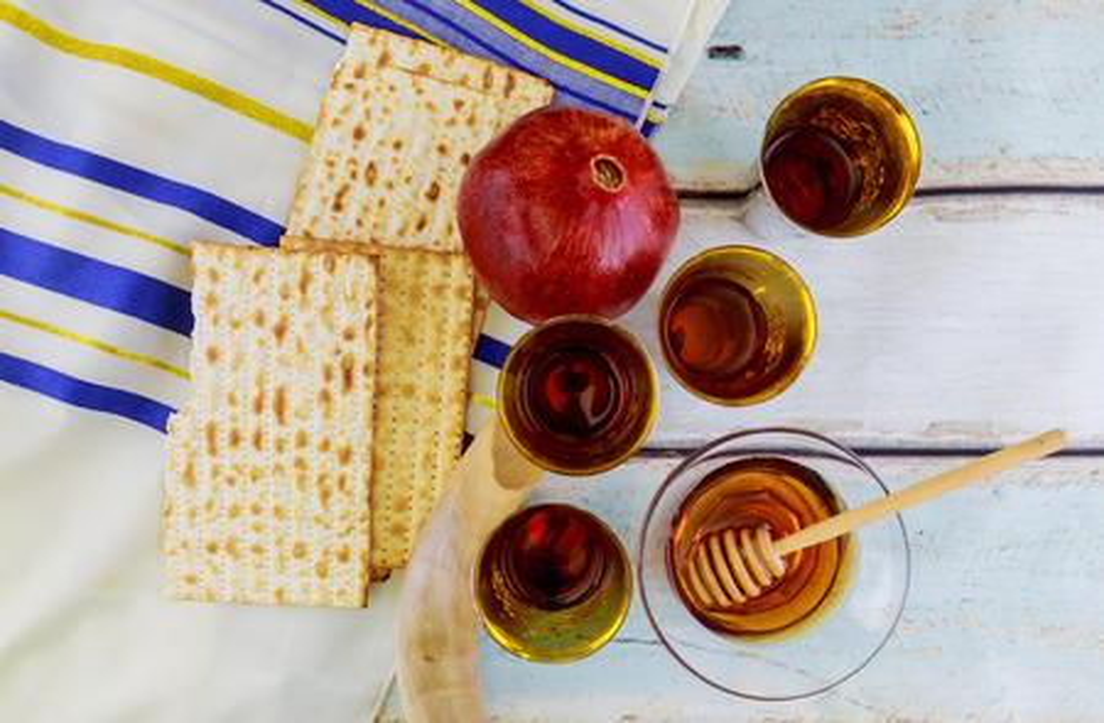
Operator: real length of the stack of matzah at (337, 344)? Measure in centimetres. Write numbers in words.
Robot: Twenty-four centimetres.
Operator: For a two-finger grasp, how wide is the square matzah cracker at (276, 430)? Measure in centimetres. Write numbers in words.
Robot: Eight centimetres.
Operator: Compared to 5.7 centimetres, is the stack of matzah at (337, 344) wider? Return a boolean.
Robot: True
